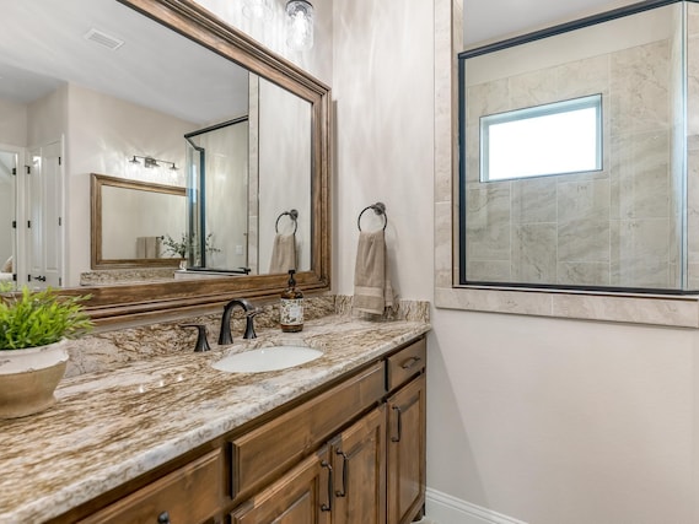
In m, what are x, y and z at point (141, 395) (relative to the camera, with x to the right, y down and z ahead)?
(-0.50, 0.32, 0.93)

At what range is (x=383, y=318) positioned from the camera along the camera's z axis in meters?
1.95

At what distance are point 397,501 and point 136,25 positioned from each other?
1984 mm

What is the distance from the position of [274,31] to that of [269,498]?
5.99ft

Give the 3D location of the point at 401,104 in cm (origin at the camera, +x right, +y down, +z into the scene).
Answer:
(26, -80, 196)

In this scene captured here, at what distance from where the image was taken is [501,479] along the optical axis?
1735 mm

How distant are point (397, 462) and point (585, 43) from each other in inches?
106

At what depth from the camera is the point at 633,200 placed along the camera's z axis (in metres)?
2.30

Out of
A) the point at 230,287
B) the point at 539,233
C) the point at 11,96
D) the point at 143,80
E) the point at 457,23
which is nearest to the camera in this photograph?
the point at 11,96

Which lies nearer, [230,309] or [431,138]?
[230,309]

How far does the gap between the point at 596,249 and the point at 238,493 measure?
248cm

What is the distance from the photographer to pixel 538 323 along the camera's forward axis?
1.65m

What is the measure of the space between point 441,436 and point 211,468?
1.36m

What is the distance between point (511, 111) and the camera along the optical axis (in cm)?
274

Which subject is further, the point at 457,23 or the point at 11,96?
the point at 457,23

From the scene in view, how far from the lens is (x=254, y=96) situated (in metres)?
1.70

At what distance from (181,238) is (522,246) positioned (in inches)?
84.6

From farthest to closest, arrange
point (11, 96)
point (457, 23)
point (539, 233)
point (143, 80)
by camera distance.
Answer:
1. point (539, 233)
2. point (457, 23)
3. point (143, 80)
4. point (11, 96)

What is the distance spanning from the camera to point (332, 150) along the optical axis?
213 centimetres

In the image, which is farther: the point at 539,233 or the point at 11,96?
the point at 539,233

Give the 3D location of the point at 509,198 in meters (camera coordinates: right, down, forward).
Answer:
(1.09, -0.44, 2.64)

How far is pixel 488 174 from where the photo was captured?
2.61 metres

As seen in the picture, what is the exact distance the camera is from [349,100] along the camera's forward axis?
2.11 m
